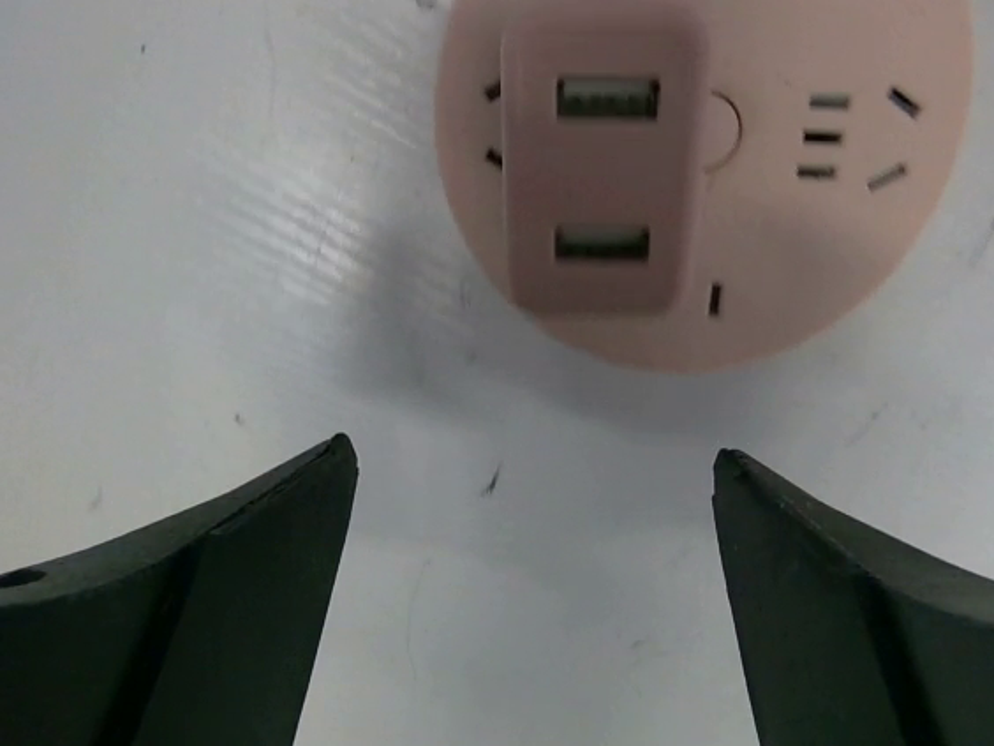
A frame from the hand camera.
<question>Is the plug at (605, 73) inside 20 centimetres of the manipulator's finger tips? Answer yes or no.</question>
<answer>yes</answer>
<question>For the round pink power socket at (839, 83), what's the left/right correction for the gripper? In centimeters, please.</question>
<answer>right 5.7 centimetres</answer>
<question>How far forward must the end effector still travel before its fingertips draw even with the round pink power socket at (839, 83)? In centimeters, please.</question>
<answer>4.2 centimetres</answer>
